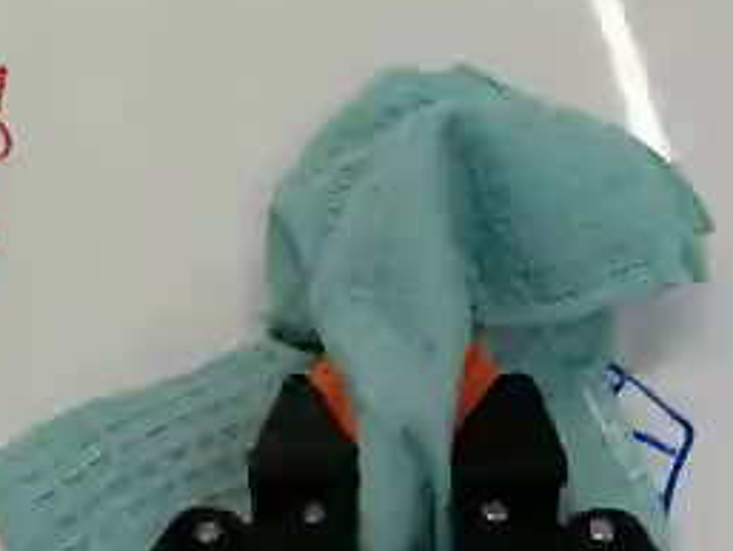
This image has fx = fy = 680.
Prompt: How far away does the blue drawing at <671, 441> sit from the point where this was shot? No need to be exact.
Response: 202 mm

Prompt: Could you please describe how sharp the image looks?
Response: Rather blurry and low in detail

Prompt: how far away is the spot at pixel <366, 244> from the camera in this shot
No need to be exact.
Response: 175 mm

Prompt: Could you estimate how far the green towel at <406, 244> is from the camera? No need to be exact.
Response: 173 mm

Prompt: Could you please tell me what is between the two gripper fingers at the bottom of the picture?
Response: A teal cloth

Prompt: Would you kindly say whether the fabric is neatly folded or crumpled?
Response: Crumpled

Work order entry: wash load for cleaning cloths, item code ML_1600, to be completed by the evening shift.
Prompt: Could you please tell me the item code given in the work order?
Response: ML_1600

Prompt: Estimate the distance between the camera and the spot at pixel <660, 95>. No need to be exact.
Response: 256 mm

